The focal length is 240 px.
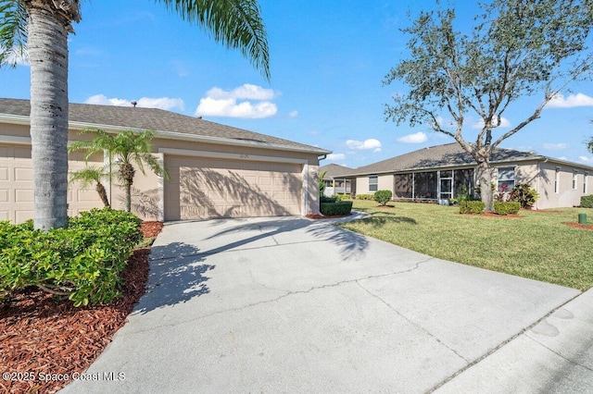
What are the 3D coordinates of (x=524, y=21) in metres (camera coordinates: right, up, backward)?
(10.32, 7.94, -11.00)

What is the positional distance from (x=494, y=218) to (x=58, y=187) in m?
14.3

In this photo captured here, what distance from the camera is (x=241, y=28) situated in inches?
201

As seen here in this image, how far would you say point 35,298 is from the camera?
2.98 m

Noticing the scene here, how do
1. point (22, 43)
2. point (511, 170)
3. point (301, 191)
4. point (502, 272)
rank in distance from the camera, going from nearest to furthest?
point (502, 272)
point (22, 43)
point (301, 191)
point (511, 170)

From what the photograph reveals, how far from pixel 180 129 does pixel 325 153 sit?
6.12 meters

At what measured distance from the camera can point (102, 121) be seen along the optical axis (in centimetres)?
820

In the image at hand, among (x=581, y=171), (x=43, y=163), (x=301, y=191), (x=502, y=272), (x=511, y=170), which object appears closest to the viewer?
(x=43, y=163)

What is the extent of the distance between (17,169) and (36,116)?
6.43m

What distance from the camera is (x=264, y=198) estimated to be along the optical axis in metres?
10.4

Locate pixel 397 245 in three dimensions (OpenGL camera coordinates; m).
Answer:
(2.54, -1.22, -6.10)

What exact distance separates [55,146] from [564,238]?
38.2 feet

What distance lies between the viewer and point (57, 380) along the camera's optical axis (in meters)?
1.92

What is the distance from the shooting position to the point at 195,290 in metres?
3.59

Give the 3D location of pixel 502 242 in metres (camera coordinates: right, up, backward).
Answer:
(5.54, -1.23, -6.54)

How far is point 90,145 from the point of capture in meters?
6.83

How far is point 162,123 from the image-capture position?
980 centimetres

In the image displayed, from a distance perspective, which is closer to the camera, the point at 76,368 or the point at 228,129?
the point at 76,368

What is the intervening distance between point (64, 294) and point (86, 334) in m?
0.51

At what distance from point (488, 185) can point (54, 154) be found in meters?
16.7

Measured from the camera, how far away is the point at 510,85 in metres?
12.4

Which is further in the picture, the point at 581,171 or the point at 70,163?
the point at 581,171

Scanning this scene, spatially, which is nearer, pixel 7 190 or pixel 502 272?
pixel 502 272
